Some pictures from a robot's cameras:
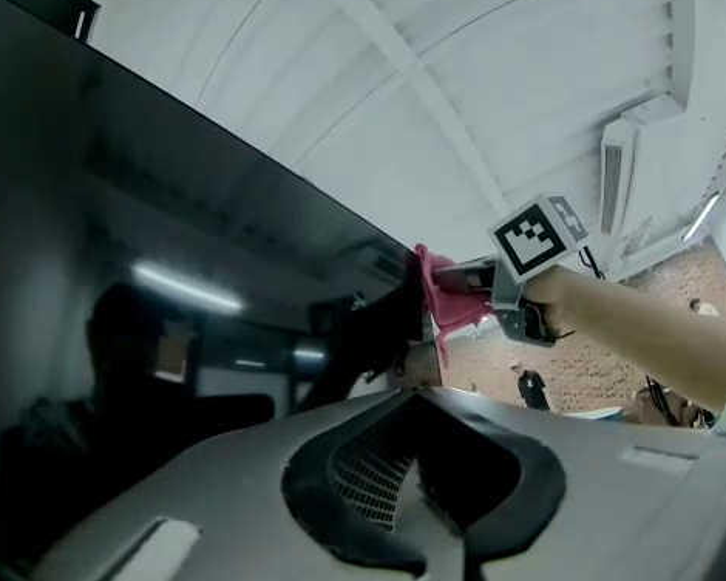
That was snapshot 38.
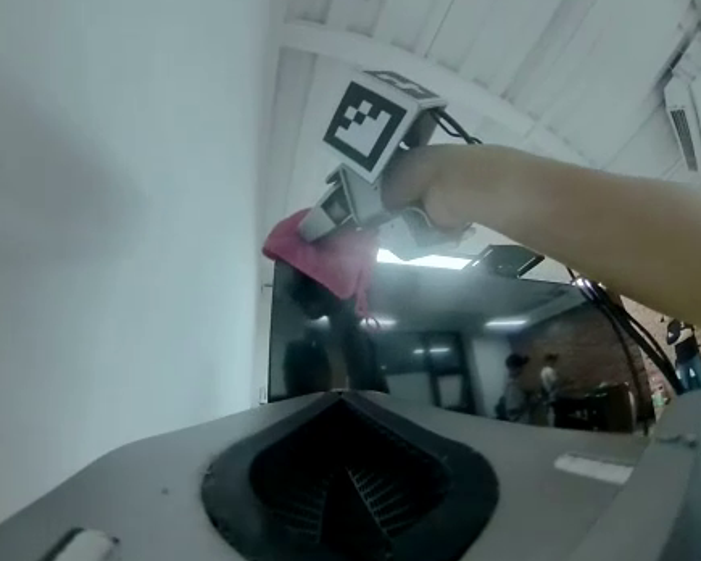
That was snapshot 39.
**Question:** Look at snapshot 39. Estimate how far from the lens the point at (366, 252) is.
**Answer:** 29.6 cm

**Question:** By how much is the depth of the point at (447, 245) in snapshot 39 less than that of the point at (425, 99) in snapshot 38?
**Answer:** 73.6 cm

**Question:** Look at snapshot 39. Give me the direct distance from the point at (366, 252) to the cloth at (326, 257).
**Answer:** 5.0 cm

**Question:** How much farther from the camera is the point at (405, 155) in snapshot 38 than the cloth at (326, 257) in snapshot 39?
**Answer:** 101.4 cm

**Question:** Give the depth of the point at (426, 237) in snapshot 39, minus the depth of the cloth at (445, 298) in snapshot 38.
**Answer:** -8.7 cm

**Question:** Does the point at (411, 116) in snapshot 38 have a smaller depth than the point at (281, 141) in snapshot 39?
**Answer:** yes

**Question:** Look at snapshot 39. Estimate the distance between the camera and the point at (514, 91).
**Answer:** 102.6 cm

